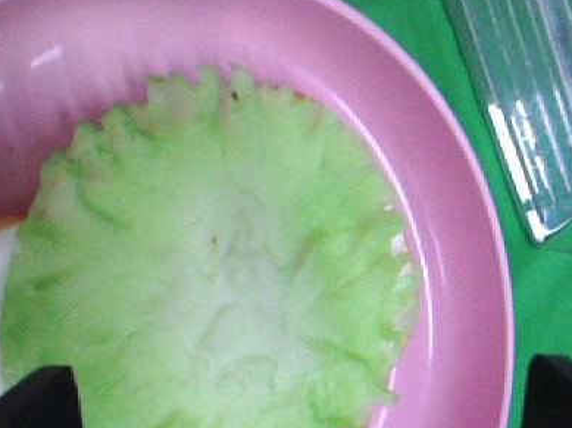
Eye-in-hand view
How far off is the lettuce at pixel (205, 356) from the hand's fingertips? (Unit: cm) approx. 6.7 centimetres
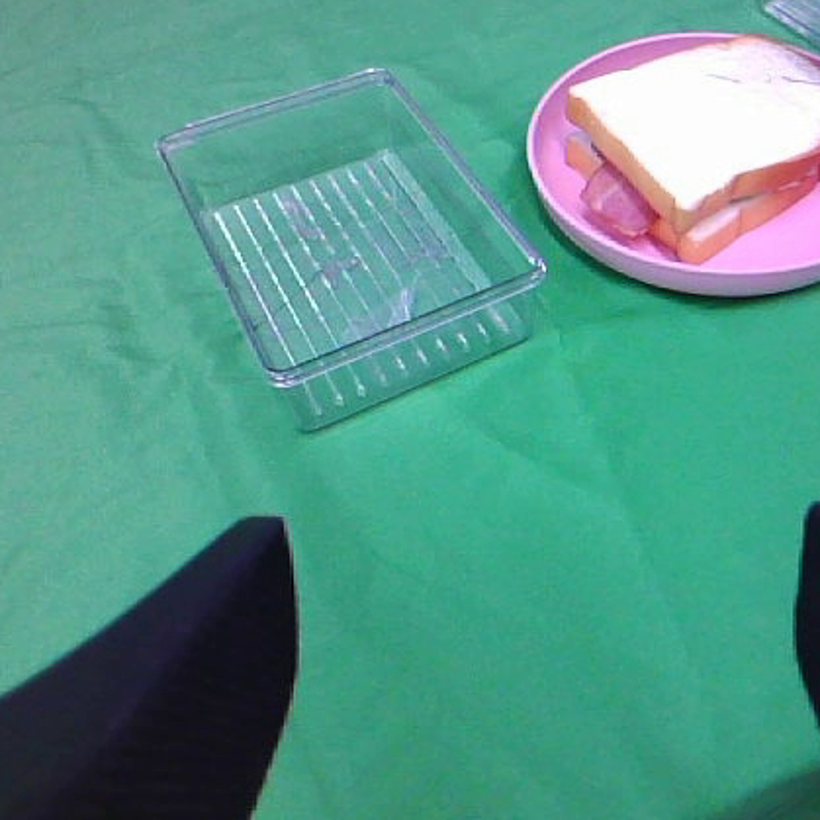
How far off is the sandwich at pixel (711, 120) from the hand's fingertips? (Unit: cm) approx. 43.2 centimetres
